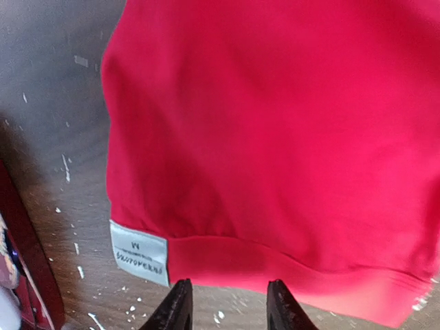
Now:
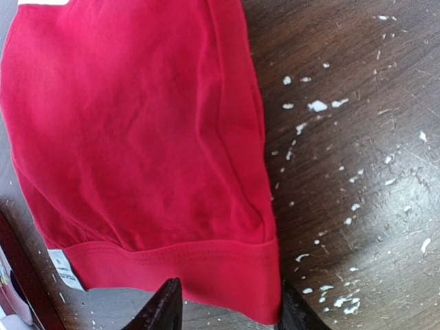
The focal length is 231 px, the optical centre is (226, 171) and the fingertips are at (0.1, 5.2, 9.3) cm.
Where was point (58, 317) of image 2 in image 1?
[57, 289]
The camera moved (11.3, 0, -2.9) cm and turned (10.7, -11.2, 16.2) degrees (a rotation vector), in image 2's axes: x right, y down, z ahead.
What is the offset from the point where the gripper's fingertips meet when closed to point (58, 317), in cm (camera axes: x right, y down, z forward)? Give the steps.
In image 1: (57, 289)
Lens distortion: too large to triangulate
Depth ≈ 17.9 cm
Right of the camera ≈ -19.1 cm
Down from the camera ≈ 16.7 cm
Offset = (right, down, depth) − fingertips = (-19.1, 16.7, 17.9) − (0.1, 5.2, 9.3) = (-19.2, 11.5, 8.6) cm
Would the fingertips close on that exact spot? no
